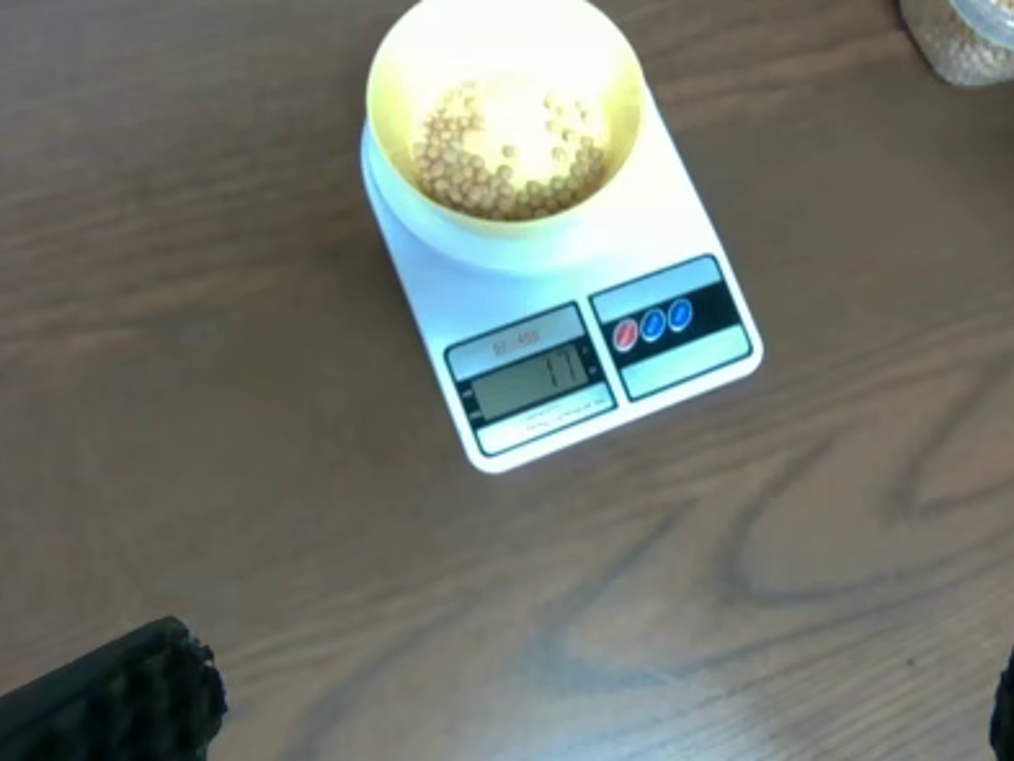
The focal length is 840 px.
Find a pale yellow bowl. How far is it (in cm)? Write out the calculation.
Pixel: (509, 32)
Edge pixels: (382, 46), (624, 161)
Size in the image = √((624 - 382)² + (161 - 46)²) = 268 px
Actual size ≈ 11.5 cm
Distance from the camera = focal length × actual size / size in the image = 840 × 11.5 / 268 = 36.0 cm
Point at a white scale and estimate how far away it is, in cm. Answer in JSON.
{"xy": [576, 346], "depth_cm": 39.7}
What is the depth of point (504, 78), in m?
0.40
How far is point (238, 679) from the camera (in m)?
0.36
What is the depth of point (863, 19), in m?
0.48
